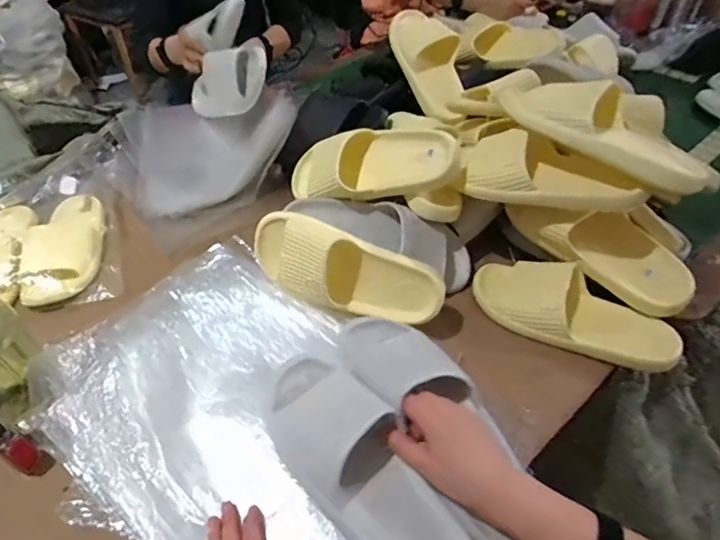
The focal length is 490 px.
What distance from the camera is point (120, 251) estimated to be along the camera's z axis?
0.783m

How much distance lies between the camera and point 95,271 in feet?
2.429

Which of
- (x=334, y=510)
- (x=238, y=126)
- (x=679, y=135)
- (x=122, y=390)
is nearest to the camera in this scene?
(x=334, y=510)

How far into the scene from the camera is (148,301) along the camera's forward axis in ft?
2.138

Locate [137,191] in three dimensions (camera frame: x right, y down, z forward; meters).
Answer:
(-0.424, -0.149, 0.906)

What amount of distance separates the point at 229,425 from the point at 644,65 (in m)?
1.311

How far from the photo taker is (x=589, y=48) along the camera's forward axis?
107.4 cm

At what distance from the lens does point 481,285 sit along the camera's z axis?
0.727m

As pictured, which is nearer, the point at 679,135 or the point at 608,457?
the point at 608,457

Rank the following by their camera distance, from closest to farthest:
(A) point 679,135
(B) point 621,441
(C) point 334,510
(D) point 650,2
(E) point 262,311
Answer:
(C) point 334,510, (E) point 262,311, (B) point 621,441, (A) point 679,135, (D) point 650,2

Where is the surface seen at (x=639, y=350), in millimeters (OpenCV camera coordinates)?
(351, 101, 660)

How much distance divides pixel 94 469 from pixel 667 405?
73.1cm

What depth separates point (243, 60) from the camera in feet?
3.033

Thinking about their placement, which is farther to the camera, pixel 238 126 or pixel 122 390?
pixel 238 126

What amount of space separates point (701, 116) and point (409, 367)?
1090 millimetres

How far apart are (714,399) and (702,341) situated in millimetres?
119

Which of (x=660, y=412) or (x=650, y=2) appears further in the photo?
(x=650, y=2)

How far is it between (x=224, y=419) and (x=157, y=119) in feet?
2.571

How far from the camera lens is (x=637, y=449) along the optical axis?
0.716 m

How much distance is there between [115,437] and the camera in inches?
19.96

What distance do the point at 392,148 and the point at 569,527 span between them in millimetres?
497

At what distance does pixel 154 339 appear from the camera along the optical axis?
1.982ft

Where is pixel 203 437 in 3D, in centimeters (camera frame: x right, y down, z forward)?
(-17.6, 18.8, 54.2)
